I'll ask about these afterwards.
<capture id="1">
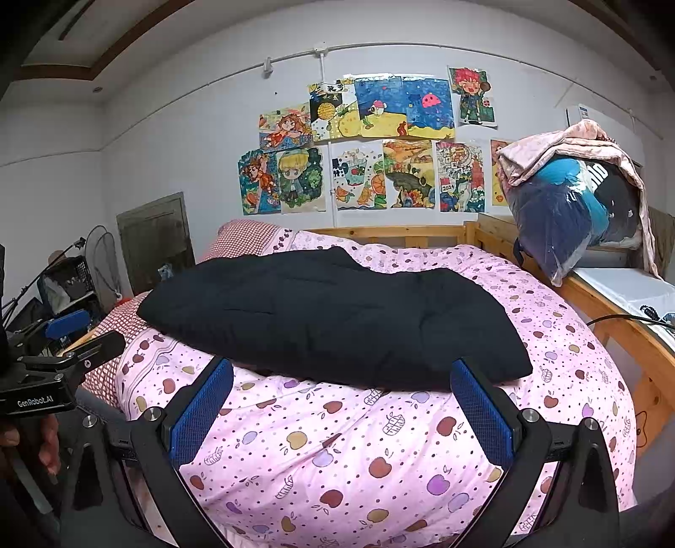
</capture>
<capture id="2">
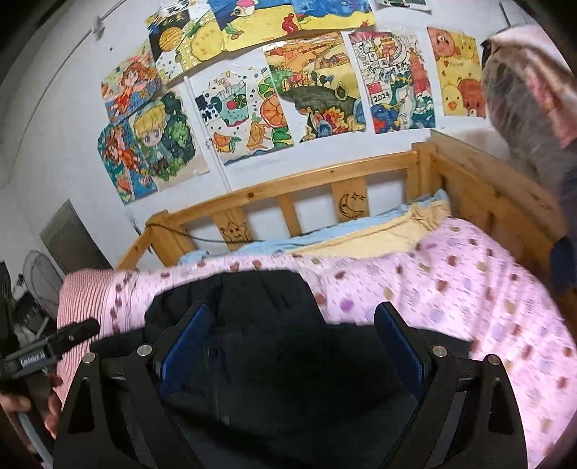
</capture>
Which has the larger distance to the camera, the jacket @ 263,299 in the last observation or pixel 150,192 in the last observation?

Pixel 150,192 in the last observation is further.

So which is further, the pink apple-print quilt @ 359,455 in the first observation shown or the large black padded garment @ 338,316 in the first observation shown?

The large black padded garment is the more distant one.

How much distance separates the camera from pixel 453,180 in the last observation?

The depth is 50.1 centimeters.

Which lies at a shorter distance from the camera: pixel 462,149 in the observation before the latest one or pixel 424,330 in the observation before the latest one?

Pixel 424,330 in the observation before the latest one.

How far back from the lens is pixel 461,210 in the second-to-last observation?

About 135.0 centimeters from the camera.

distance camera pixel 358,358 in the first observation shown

Looks like 27.3 centimeters.

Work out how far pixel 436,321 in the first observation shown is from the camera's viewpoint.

Maybe 29.8 centimeters.

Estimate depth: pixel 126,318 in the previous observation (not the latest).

About 36.8 centimeters from the camera.

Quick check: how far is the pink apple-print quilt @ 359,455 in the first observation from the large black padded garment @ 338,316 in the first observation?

That's roughly 15.6 centimeters.

